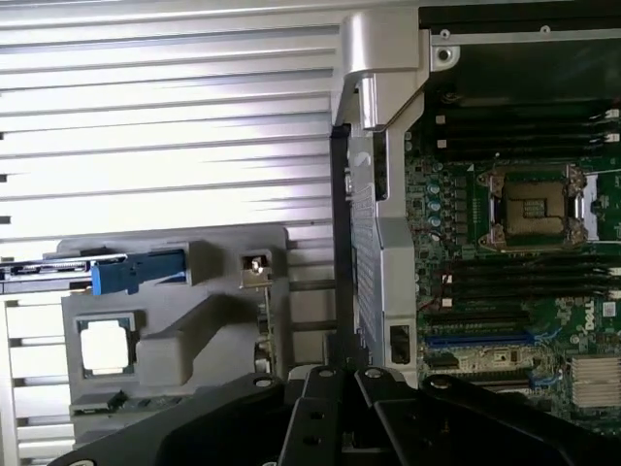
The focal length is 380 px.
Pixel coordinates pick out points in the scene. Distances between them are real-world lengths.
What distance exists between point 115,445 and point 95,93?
1.203 feet

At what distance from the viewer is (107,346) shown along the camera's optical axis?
0.34m

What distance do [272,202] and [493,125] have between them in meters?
0.21

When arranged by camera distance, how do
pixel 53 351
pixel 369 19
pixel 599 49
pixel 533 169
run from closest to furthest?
pixel 369 19 < pixel 599 49 < pixel 533 169 < pixel 53 351

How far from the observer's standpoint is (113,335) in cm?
34.2

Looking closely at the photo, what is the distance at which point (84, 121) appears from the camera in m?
0.35

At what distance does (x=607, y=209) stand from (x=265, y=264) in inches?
12.30

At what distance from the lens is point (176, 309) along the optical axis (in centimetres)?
35.5

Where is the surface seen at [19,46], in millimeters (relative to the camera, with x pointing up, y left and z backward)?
(179, 272, -354)

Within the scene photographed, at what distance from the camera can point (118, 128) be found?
35.6 centimetres

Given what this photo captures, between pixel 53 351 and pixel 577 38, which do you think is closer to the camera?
pixel 577 38

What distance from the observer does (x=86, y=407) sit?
33.6cm

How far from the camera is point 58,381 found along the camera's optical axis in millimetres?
366

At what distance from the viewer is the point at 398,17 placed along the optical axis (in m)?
0.19

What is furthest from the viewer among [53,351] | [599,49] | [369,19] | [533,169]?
[53,351]

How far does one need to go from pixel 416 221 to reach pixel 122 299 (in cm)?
28.0

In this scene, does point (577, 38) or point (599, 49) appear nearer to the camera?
point (577, 38)

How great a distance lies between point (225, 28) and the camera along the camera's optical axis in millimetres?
350

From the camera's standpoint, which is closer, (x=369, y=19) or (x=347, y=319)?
(x=369, y=19)

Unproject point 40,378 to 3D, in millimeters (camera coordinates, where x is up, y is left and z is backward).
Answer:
(-137, 262, -367)

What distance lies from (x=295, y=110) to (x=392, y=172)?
17.8 centimetres

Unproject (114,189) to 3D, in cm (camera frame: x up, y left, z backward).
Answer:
(4.5, 18.4, -35.9)

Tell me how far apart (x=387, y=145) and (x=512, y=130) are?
0.650 feet
